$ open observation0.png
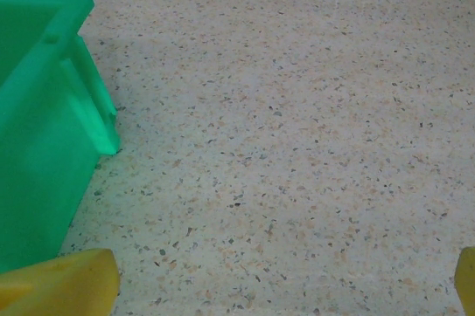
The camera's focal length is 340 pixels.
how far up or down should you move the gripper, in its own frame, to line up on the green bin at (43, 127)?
Up: 0.016m.

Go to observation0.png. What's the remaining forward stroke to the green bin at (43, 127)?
About 0.055m.

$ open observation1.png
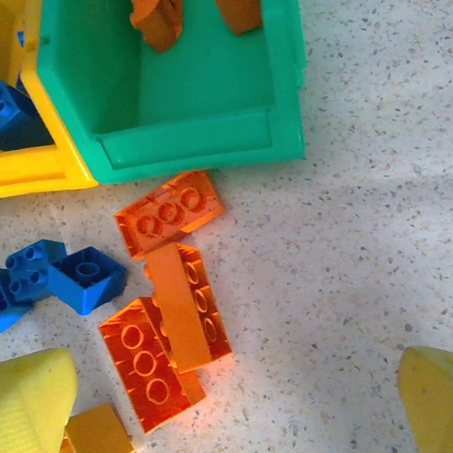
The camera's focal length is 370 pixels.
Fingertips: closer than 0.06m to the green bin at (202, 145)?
Nope.

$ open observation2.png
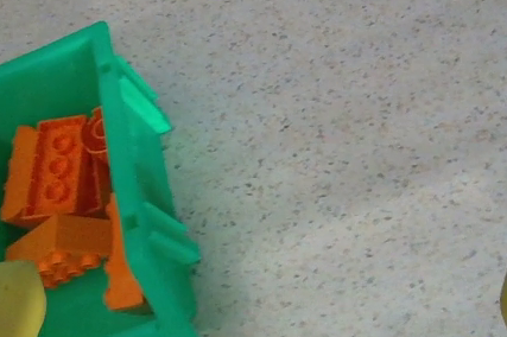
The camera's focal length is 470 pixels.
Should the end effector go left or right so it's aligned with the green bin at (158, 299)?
Left.

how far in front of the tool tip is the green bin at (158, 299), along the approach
About 0.076m.

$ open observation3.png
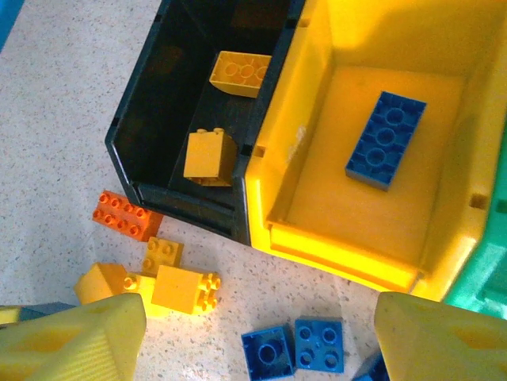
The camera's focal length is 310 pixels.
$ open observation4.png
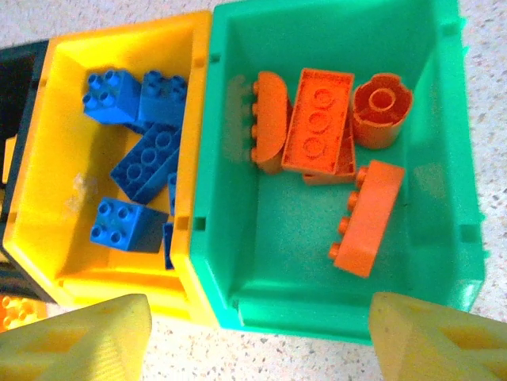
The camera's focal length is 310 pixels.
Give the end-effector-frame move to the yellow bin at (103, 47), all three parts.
Left: 0.100m, up: 0.069m, forward: 0.152m.

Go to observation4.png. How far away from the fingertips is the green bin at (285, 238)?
About 0.119m.

